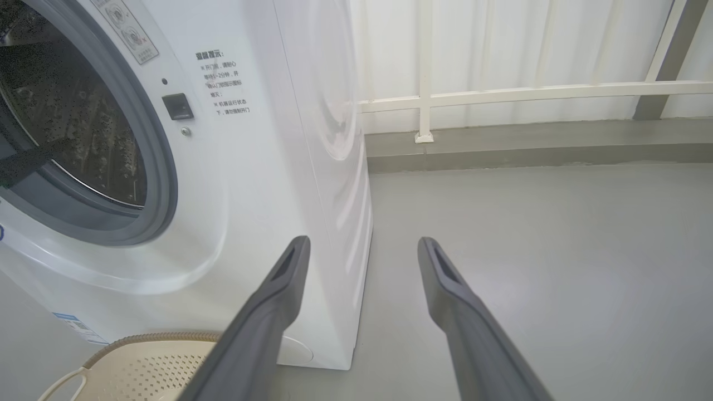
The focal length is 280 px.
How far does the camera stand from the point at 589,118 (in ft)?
3.59

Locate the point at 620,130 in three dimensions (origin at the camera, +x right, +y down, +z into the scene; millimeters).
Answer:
(999, -344, 981)

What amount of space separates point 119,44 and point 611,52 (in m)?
1.31

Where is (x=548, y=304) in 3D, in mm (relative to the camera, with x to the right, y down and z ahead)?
(388, 165, 537)

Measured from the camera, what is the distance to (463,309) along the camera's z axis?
2.94 inches

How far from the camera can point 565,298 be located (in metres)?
0.54

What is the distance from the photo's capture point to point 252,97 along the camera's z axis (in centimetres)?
21.0

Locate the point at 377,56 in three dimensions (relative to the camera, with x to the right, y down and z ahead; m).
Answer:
(0.085, -0.626, 1.026)

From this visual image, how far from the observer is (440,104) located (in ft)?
3.40

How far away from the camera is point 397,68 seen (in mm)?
1034

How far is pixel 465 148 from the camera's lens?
1.02 metres

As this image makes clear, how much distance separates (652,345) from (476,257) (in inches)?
13.31

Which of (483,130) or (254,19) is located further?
(483,130)

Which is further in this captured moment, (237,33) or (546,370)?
(546,370)

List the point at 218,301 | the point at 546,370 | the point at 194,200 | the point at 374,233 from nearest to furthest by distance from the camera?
the point at 194,200 → the point at 218,301 → the point at 546,370 → the point at 374,233

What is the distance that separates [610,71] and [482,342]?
132.6 centimetres

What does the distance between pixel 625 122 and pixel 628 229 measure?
2.182 ft

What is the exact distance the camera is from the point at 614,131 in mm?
980

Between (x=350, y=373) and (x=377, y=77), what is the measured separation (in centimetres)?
102.5

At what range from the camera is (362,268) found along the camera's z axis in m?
0.61

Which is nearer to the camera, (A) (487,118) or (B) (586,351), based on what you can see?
(B) (586,351)

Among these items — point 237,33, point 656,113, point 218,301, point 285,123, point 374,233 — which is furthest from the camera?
point 656,113

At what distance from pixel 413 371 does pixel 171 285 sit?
0.41 metres
